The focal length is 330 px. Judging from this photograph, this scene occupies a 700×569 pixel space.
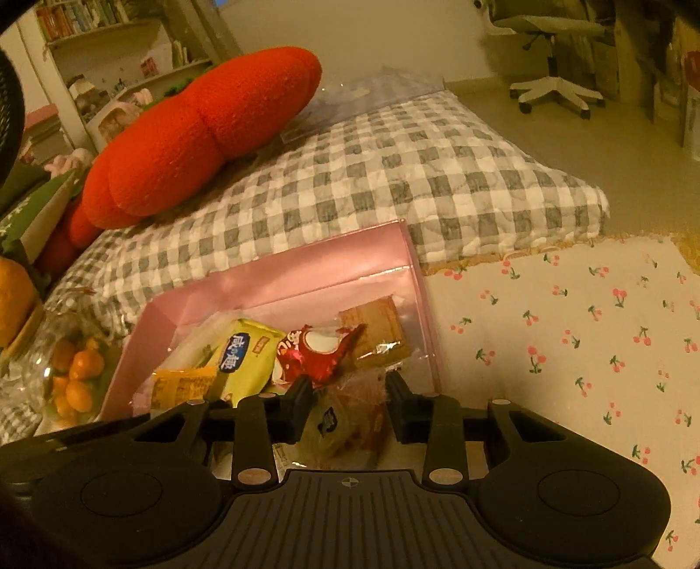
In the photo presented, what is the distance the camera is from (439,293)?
0.767 feet

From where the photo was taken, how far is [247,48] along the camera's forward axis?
1535 millimetres

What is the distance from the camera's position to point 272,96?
275 mm

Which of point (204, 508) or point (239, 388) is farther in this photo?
point (239, 388)

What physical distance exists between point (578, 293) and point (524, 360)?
7.1 centimetres

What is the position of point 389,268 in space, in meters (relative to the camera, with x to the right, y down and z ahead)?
(0.030, -0.027, 0.260)

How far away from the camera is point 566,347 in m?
0.170

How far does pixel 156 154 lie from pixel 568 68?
217.9 cm

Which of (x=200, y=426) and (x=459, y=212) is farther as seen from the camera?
(x=459, y=212)

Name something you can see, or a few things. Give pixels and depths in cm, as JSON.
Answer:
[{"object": "red packet", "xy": [316, 357], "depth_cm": 17.8}]

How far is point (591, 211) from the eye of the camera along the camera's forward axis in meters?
0.218

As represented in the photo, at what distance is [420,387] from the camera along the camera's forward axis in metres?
0.186

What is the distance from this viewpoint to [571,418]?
5.58 inches

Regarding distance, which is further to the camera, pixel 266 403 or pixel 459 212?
pixel 459 212

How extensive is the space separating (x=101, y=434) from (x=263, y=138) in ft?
1.029

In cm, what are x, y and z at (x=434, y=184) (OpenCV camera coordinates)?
(6.5, -9.2, 23.9)

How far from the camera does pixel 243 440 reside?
0.228ft

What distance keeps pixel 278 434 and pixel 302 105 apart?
1.147 feet
